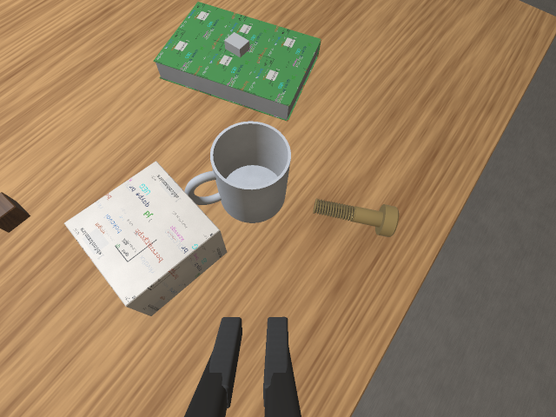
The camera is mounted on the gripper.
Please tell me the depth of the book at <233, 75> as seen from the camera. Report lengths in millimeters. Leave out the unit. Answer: 472
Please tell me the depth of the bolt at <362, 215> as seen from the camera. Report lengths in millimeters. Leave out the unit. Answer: 397
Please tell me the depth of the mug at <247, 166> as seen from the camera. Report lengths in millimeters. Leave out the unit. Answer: 445
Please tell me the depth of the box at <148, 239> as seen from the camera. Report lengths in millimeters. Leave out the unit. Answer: 323
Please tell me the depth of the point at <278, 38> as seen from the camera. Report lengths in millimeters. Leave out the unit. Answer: 506
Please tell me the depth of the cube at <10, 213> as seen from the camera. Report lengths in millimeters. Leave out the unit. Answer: 382
